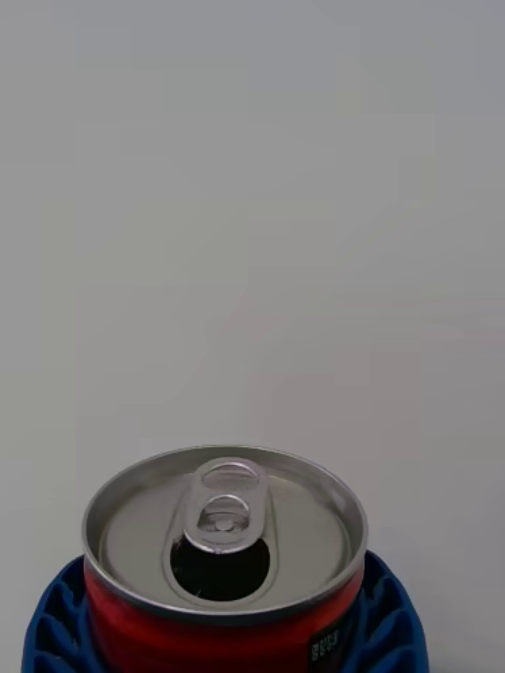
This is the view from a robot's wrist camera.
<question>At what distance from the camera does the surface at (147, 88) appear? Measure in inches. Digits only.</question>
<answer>8.3</answer>
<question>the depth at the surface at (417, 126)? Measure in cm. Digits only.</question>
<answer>16.9</answer>
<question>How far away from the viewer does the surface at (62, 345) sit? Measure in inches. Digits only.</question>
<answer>10.8</answer>
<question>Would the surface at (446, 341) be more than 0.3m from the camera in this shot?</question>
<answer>no</answer>
